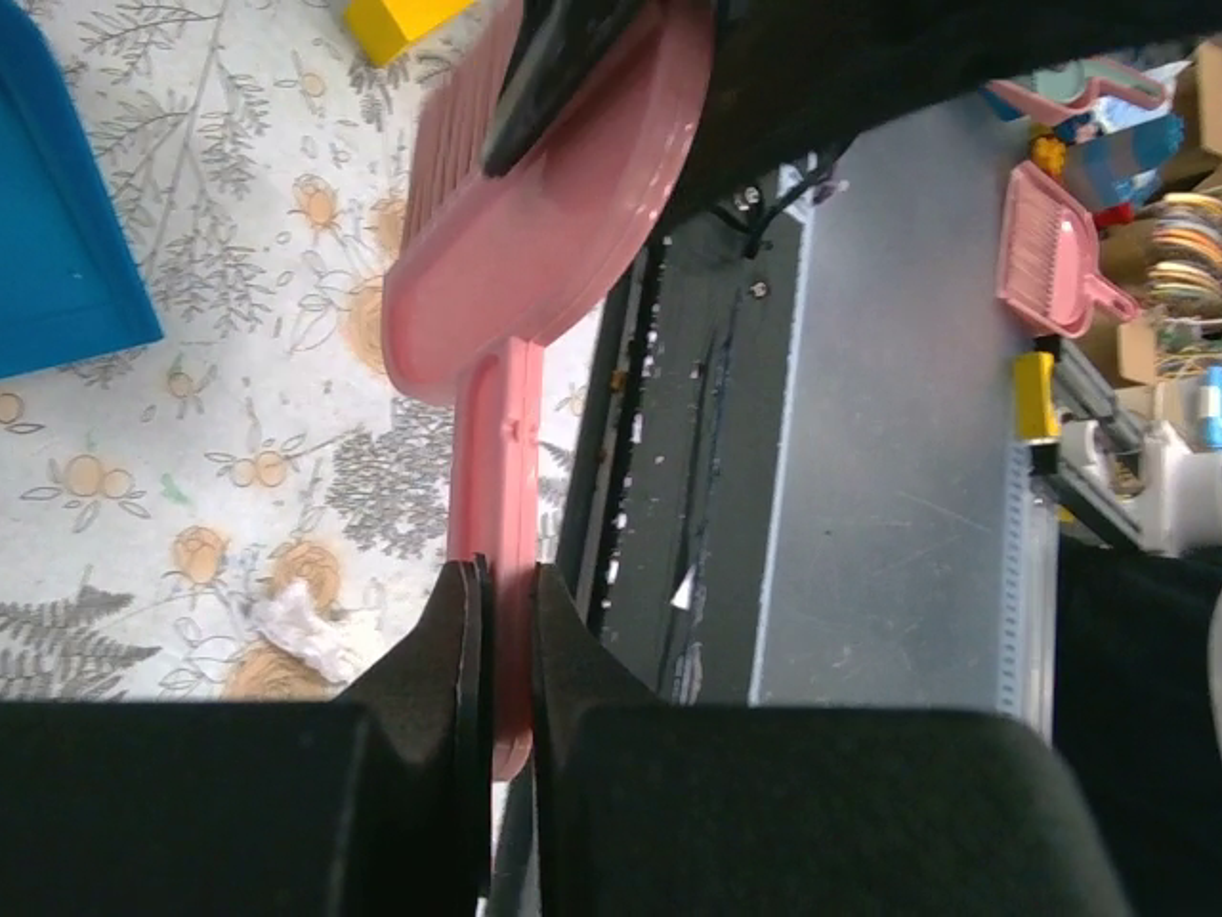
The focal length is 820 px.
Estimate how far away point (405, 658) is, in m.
0.096
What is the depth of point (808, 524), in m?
0.509
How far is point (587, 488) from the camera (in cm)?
39.8
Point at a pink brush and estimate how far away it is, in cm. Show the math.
Location: (1051, 285)
Edge pixels: (1008, 190), (1084, 329)
Span in pixels = √((1084 − 1008)² + (329 − 190)²) = 158 px
Real span ≈ 15.5 cm
Distance from the camera = focal length × real span ÷ span in pixels = 820 × 15.5 ÷ 158 = 80.4 cm
